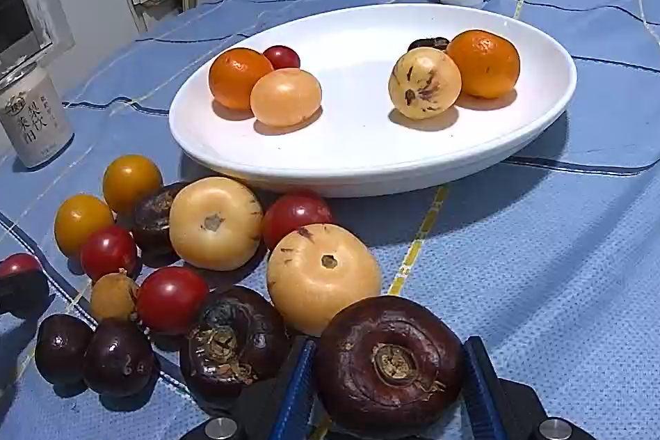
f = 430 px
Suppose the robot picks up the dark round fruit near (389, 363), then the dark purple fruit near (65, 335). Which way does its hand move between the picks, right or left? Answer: Left.
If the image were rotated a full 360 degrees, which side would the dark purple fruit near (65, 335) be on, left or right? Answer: Left.
